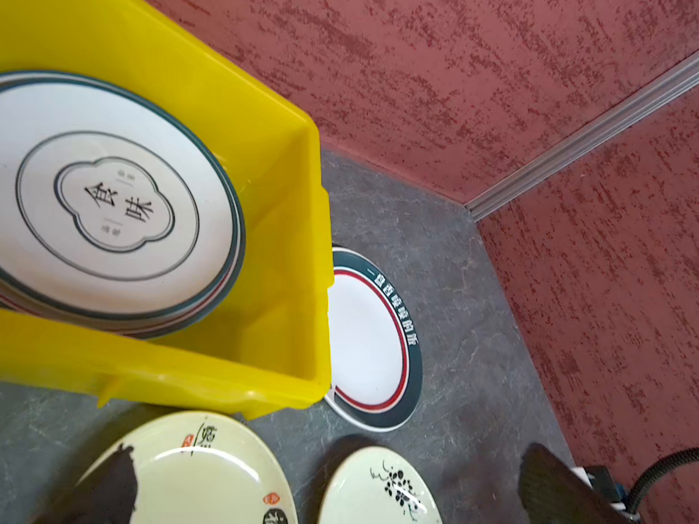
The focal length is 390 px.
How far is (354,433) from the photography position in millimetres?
372

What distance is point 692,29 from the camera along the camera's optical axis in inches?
23.43

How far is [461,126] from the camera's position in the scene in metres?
0.645

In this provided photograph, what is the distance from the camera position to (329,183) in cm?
51.8

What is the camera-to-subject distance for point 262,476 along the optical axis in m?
0.282

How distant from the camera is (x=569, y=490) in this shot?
0.268 ft

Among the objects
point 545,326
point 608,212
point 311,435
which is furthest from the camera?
point 545,326

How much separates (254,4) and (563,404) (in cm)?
78.5

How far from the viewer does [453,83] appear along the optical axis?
21.63 inches

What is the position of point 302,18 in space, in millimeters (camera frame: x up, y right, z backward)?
(244, -51, -407)

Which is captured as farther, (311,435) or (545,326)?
(545,326)

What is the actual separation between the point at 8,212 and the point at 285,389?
0.191m

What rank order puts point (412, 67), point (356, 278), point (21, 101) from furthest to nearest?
point (412, 67), point (356, 278), point (21, 101)

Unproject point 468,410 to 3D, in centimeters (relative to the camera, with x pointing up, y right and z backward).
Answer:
(-17.6, 14.9, -51.6)

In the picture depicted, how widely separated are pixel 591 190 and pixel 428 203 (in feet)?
1.046

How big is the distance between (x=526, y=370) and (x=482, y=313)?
121 millimetres

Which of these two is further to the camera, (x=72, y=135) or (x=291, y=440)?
(x=291, y=440)

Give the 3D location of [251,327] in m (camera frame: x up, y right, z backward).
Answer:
(-0.049, -0.080, -0.313)

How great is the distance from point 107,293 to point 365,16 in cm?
36.9

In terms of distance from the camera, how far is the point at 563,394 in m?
0.758

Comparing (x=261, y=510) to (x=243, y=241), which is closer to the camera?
(x=261, y=510)

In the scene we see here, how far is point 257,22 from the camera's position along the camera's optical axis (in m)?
0.398

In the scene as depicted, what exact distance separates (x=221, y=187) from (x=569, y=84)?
57.7cm
